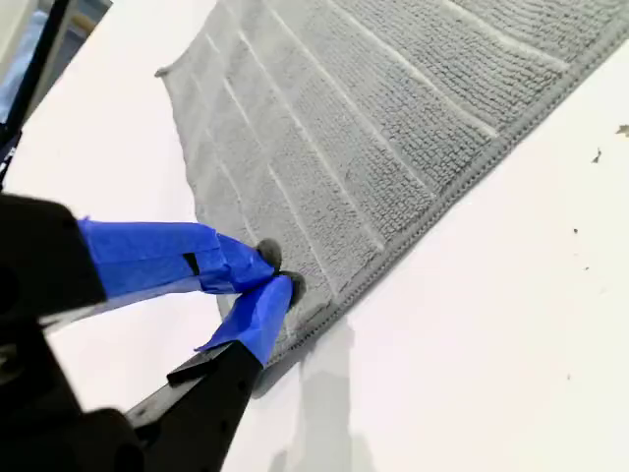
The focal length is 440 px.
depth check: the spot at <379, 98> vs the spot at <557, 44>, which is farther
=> The farther one is the spot at <379, 98>.
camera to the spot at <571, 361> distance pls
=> 10.1 cm or so.
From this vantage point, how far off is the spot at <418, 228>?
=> Around 14.0 cm.
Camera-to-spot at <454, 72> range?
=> It's about 15.0 cm away.
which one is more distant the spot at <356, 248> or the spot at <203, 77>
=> That would be the spot at <203, 77>.
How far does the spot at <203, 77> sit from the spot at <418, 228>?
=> Somewhere around 21.8 cm.
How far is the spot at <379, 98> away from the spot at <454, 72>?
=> They're about 3.0 cm apart.
